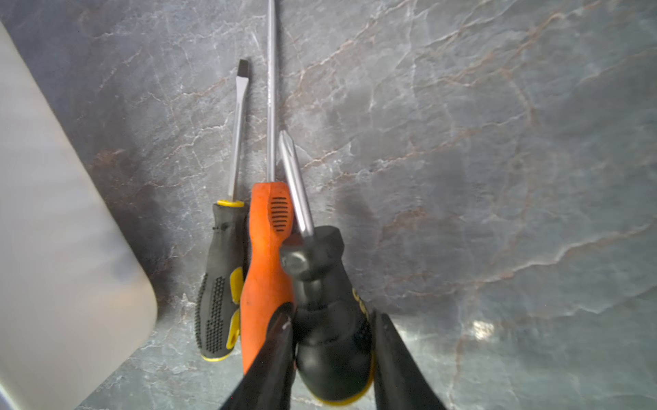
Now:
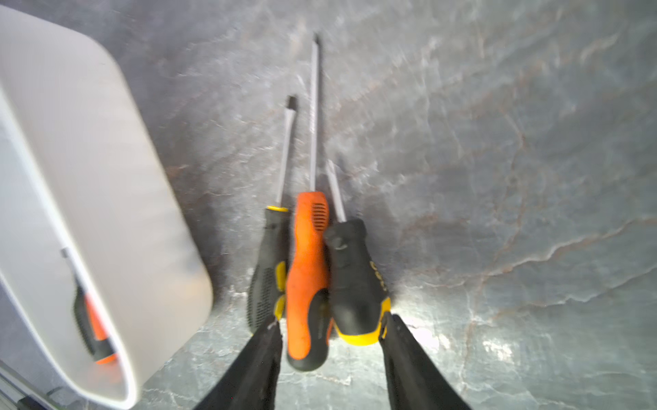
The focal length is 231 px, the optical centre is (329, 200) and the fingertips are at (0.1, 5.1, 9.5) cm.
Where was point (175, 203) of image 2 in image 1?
[98, 196]
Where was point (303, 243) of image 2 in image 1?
[259, 247]
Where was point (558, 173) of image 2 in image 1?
[574, 157]
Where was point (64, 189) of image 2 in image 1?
out of view
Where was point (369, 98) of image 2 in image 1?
[340, 61]
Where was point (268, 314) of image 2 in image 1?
[220, 333]
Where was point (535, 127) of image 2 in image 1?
[547, 98]
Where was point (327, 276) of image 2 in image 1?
[290, 289]
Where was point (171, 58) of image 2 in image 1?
[95, 11]
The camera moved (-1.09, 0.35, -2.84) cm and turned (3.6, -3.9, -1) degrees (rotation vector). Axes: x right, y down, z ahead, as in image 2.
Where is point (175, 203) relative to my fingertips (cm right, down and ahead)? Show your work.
Same point in image 1: (98, 196)
Lens distortion: small
Without the rotation = (98, 196) rotated by (-3.6, 3.9, 1) degrees = (127, 207)
Shift in x = 127 - 175 = -48 px
Pixels from centre = 127 - 329 = -202 px
Depth = (focal length * move right - pixels from centre * move ahead) / shift = (231 * (-1.09) - (-202) * (-2.84)) / (-48) = (-251.79 - 573.68) / (-48) = -825.47 / (-48) = 17.2 cm
Right of the camera = (x - centre x) * depth / focal length = (175 - 329) * 17.2 / 231 = -11.5 cm
Down from the camera = (y - centre y) * depth / focal length = (203 - 200) * 17.2 / 231 = 0.2 cm
From the fingertips = (right, down, depth) - fingertips = (-11.5, 0.2, 17.2) - (0.1, 5.1, 9.5) = (-11.6, -4.9, 7.7) cm
If I closed now, would that point be between the fingertips? no
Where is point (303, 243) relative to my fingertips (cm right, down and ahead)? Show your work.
Same point in image 1: (259, 247)
Lens distortion: small
Without the rotation = (259, 247) rotated by (-3.6, 3.9, 1) degrees = (274, 260)
Shift in x = 274 - 303 = -29 px
Pixels from centre = 274 - 329 = -55 px
Depth = (focal length * move right - pixels from centre * move ahead) / shift = (231 * (-1.09) - (-55) * (-2.84)) / (-29) = (-251.79 - 156.2) / (-29) = -407.99 / (-29) = 14.1 cm
Right of the camera = (x - centre x) * depth / focal length = (303 - 329) * 14.1 / 231 = -1.6 cm
Down from the camera = (y - centre y) * depth / focal length = (243 - 200) * 14.1 / 231 = 2.6 cm
From the fingertips = (right, down, depth) - fingertips = (-1.6, 2.6, 14.1) - (0.1, 5.1, 9.5) = (-1.7, -2.5, 4.6) cm
If I closed now, would that point be between the fingertips? no
